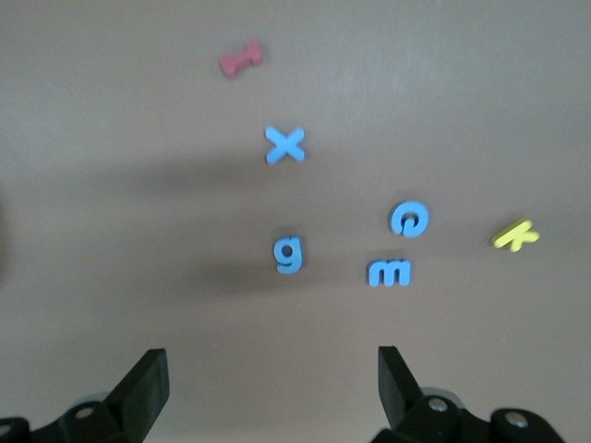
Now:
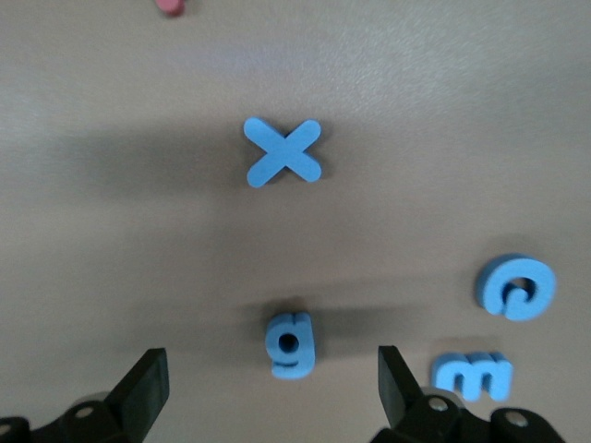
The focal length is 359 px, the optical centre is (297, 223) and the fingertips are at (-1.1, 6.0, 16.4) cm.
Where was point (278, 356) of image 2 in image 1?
[281, 259]
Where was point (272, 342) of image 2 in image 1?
[277, 251]
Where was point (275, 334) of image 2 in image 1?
[279, 246]
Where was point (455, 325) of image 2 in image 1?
[379, 242]
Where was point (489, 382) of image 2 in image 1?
[398, 274]
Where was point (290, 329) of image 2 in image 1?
[287, 243]
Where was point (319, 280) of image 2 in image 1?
[303, 216]
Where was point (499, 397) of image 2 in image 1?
[404, 283]
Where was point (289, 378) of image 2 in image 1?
[287, 273]
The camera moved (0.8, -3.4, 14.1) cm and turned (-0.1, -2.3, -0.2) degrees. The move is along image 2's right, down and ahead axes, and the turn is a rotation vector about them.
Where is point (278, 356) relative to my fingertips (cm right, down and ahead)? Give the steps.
Same point in image 1: (281, 259)
Lens distortion: small
Corrected for the turn = (281, 259) rotated by (0.1, 2.3, 0.2) degrees = (295, 258)
Parallax in y = 258 − 356 = -98 px
Pixels from centre = 258 − 223 = 35 px
Depth = (focal length × move down − pixels from centre × move ahead) ÷ parallax = (359 × (-3.4) − 35 × 14.1) ÷ (-98) = (-1220.6 − 493.5) ÷ (-98) = -1714.1 ÷ (-98) = 17.5 cm
Right of the camera = (x − centre x) × depth ÷ focal length = (278 − 297) × 17.5 ÷ 359 = -0.9 cm
Down from the camera = (y − centre y) × depth ÷ focal length = (356 − 223) × 17.5 ÷ 359 = 6.5 cm
From the fingertips = (right, down, depth) − fingertips = (-0.9, 6.5, 17.5) − (-1.1, 6.0, 16.4) = (0.2, 0.5, 1.1) cm
Between the fingers? maybe
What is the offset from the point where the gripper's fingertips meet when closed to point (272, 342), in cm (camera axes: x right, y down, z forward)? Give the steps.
Same point in image 1: (277, 251)
Lens distortion: small
Corrected for the turn = (277, 251) rotated by (0.1, 2.3, 0.2) degrees = (291, 250)
Parallax in y = 250 − 342 = -92 px
Pixels from centre = 250 − 223 = 27 px
Depth = (focal length × move down − pixels from centre × move ahead) ÷ parallax = (359 × (-3.4) − 27 × 14.1) ÷ (-92) = (-1220.6 − 380.7) ÷ (-92) = -1601.3 ÷ (-92) = 17.4 cm
Right of the camera = (x − centre x) × depth ÷ focal length = (272 − 297) × 17.4 ÷ 359 = -1.2 cm
Down from the camera = (y − centre y) × depth ÷ focal length = (342 − 223) × 17.4 ÷ 359 = 5.8 cm
From the fingertips = (right, down, depth) − fingertips = (-1.2, 5.8, 17.4) − (-1.1, 6.0, 16.4) = (-0.1, -0.2, 1.0) cm
Between the fingers? maybe
